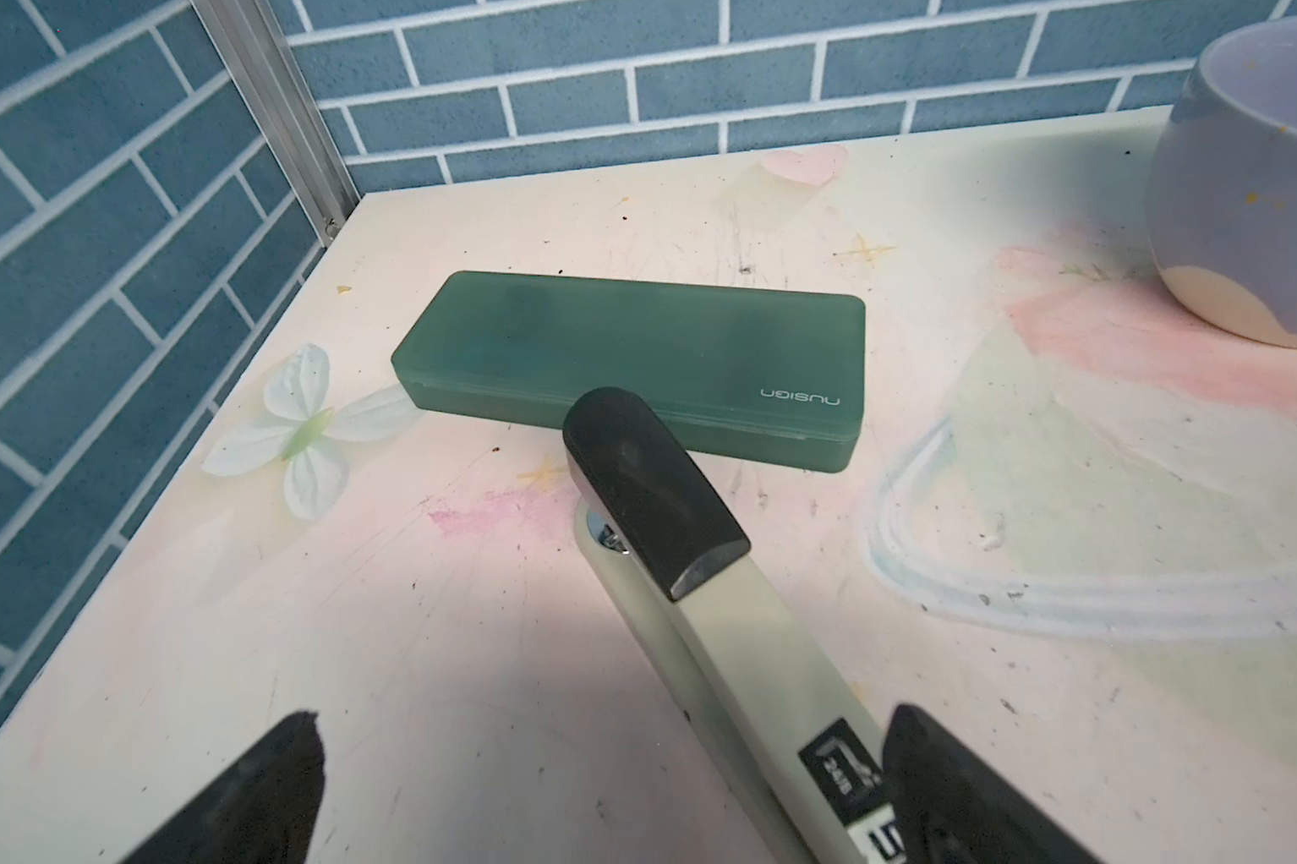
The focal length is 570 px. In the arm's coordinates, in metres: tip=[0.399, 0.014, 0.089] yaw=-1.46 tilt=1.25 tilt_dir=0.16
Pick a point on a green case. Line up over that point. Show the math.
Green case: at (740, 362)
Spot straight below the gripper: (636, 826)
Error right in the image ≈ 0.050 m
Error up in the image ≈ 0.135 m
Image right, in the arm's axes = (cos(yaw), sin(yaw)) = (cos(-1.46), sin(-1.46)) = (0.111, -0.994)
Image up, in the arm's axes = (-sin(yaw), cos(yaw)) = (0.994, 0.111)
Move = error right · image right + error up · image up = 0.050 · (0.111, -0.994) + 0.135 · (0.994, 0.111) = (0.140, -0.035) m
New position = tip + move = (0.399, 0.014) + (0.140, -0.035) = (0.539, -0.021) m
Length of the move = √(0.140² + (-0.035)²) = 0.144 m
Lined up to begin with (within 0.02 m)? 0.144 ≥ 0.02, so no
